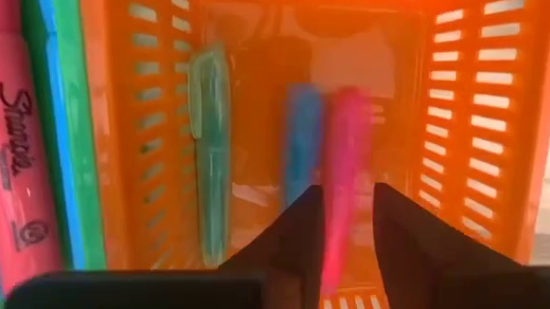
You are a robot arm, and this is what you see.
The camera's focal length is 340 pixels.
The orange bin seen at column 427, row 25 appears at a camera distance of 5.4 inches.
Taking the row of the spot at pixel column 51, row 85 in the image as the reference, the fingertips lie below it.
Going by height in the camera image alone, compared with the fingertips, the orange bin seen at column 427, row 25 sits higher.
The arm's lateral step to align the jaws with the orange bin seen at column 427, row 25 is 1.3 inches to the right.
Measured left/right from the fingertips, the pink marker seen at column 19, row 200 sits 4.4 inches to the left.
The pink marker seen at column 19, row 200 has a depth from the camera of 4.6 inches.
